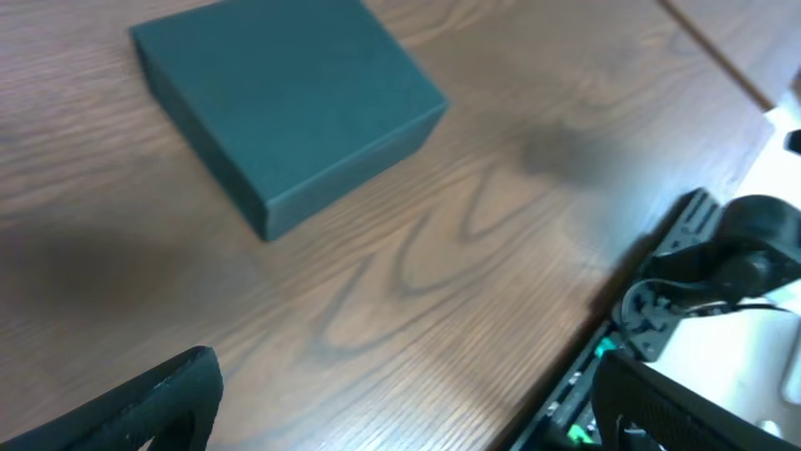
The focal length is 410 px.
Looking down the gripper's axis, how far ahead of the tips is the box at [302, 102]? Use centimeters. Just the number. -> 27.0
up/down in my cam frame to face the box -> up
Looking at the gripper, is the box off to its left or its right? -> left
